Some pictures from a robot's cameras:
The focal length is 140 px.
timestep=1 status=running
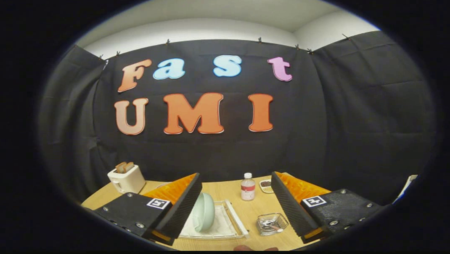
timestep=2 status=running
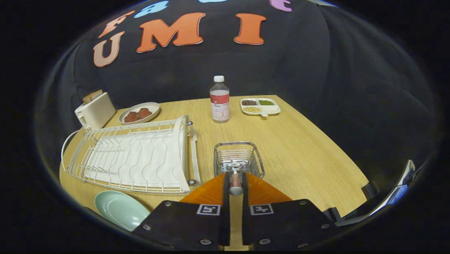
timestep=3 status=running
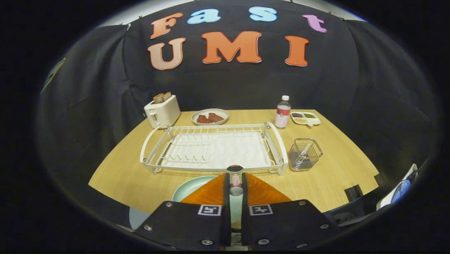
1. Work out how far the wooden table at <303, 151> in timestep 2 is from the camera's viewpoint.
35.2 centimeters
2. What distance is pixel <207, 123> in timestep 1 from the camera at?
78.5 centimeters
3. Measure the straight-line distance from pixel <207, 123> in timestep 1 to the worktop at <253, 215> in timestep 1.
59.1 centimeters
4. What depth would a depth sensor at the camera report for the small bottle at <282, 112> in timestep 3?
55.1 centimeters
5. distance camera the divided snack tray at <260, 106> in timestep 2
54.9 centimeters
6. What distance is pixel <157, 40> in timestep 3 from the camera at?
66.1 centimeters
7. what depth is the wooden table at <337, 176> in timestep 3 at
32.7 centimeters
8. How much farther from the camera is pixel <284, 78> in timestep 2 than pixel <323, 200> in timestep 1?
64.0 centimeters
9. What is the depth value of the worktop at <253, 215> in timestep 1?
42.6 centimeters
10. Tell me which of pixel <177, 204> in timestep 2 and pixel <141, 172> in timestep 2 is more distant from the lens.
pixel <141, 172> in timestep 2
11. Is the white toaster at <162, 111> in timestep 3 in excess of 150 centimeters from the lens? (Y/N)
N
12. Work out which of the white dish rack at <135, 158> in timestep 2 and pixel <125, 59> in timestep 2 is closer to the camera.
the white dish rack at <135, 158> in timestep 2
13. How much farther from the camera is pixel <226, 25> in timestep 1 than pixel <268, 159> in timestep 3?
42.3 centimeters
